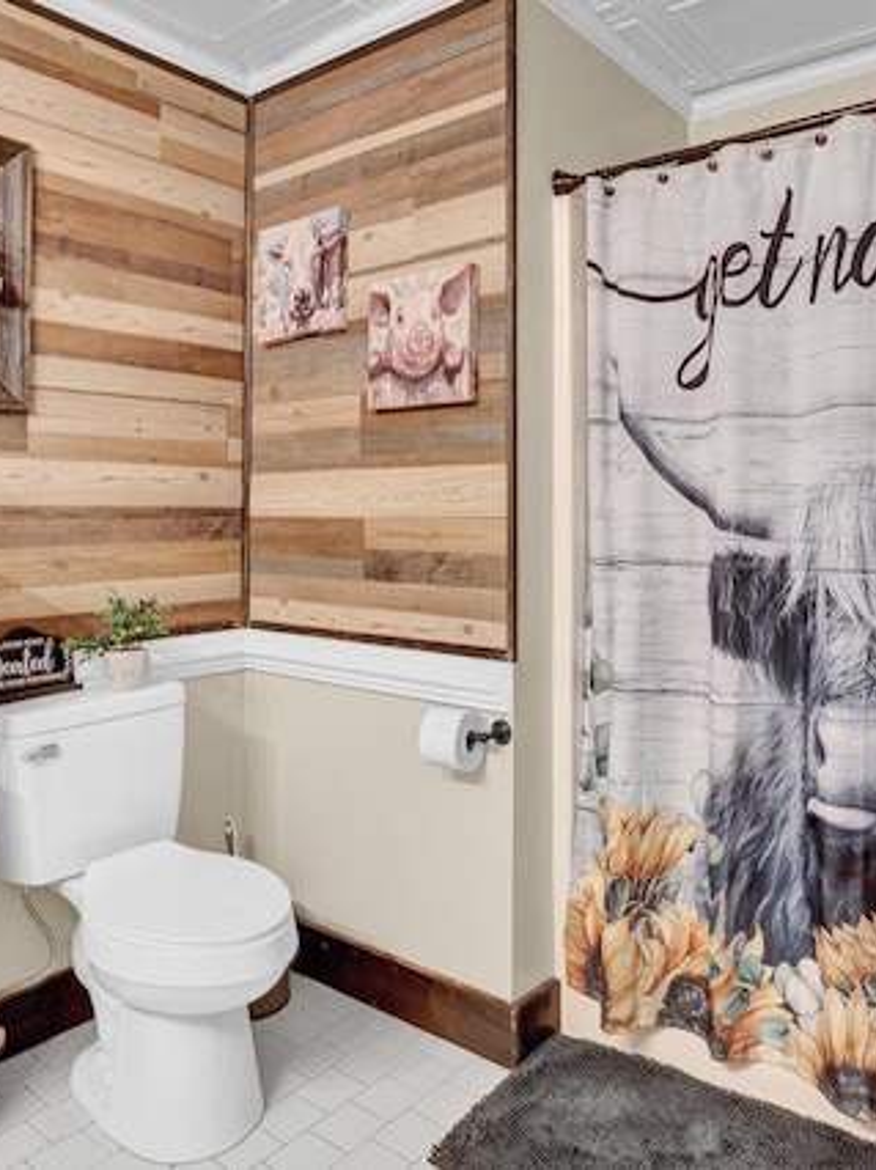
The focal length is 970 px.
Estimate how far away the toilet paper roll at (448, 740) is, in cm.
213.5
